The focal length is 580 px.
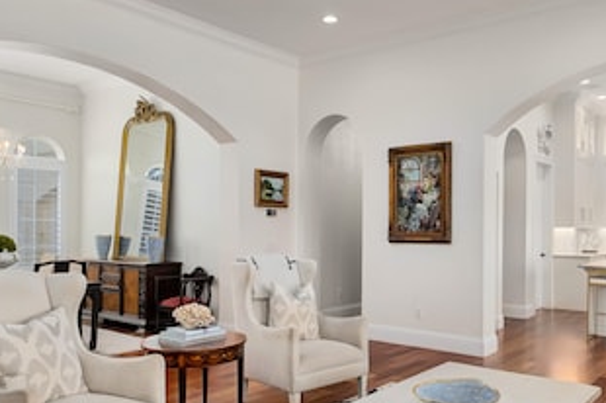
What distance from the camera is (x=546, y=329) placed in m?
6.64

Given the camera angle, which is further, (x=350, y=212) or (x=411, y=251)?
(x=350, y=212)

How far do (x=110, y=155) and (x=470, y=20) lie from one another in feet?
17.8

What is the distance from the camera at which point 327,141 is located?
7.17 meters

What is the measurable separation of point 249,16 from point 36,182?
4719mm

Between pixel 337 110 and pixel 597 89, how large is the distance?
3822mm

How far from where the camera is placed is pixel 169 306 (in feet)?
21.4

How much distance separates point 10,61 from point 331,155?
4.12 metres

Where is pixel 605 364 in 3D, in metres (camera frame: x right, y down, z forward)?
(2.70, 1.46, 4.83)

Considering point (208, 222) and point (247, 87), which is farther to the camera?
point (208, 222)

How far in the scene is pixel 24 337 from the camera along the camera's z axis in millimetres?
2653

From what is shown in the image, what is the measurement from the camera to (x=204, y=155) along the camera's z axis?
24.1 ft

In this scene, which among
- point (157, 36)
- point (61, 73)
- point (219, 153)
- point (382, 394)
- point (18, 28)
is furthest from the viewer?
point (61, 73)

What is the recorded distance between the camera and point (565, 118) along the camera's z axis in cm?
844

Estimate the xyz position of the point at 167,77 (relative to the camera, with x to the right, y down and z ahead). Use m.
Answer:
(-1.19, -1.09, 5.39)

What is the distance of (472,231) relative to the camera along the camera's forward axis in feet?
17.5

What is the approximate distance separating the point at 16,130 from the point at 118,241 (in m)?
2.07

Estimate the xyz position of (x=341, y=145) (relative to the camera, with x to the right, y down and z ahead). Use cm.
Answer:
(51, -70, 743)

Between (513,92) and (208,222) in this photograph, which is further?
(208,222)

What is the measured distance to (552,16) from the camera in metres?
4.82

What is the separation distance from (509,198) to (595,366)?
334 cm

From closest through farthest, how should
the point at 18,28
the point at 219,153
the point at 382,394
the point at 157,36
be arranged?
the point at 382,394 → the point at 18,28 → the point at 157,36 → the point at 219,153

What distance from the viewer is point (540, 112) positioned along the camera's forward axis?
8.02 metres
